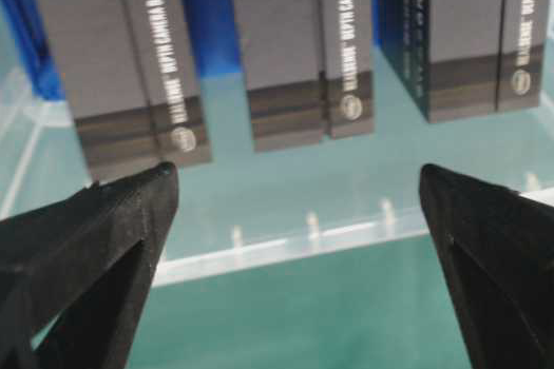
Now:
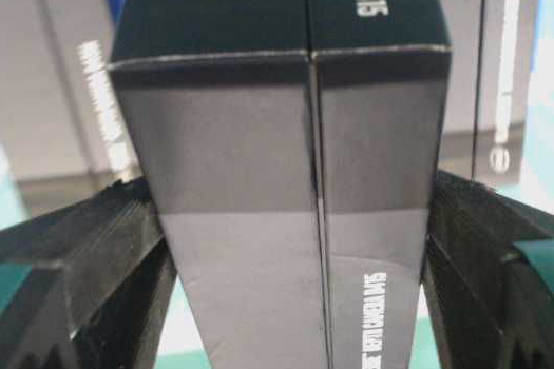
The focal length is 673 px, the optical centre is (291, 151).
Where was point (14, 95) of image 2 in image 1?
[78, 30]
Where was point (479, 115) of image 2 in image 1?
[503, 40]
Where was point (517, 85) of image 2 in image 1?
[538, 8]
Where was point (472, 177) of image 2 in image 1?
[496, 99]
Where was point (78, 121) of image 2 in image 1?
[138, 55]
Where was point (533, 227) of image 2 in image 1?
on the gripper
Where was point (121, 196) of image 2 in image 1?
on the gripper
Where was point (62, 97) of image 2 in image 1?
[124, 31]
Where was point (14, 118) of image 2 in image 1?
[78, 53]
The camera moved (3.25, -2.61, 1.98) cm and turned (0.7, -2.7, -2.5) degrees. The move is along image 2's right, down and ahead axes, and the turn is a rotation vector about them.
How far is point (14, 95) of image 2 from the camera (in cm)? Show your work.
Match in image 1: (78, 30)
Lens distortion: small
Without the rotation = (78, 30) rotated by (-0.7, 2.7, 2.5) degrees = (118, 32)
Disparity in x = 118 - 14 = 104 px
Pixels from centre = 118 - 291 = -173 px
Depth = (focal length · move right - pixels from centre · move ahead) / disparity = (673 · 3.25 - (-173) · 1.98) / 104 = (2187.25 - (-342.54)) / 104 = 2529.79 / 104 = 24.3 cm
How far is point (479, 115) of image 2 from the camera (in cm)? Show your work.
Match in image 1: (503, 40)
Lens distortion: small
Without the rotation = (503, 40) rotated by (-0.7, 2.7, 2.5) degrees = (543, 57)
Disparity in x = 543 - 479 = 64 px
Pixels from centre = 543 - 291 = 252 px
Depth = (focal length · move right - pixels from centre · move ahead) / disparity = (673 · 3.25 - 252 · 1.98) / 64 = (2187.25 - 498.96) / 64 = 1688.29 / 64 = 26.4 cm
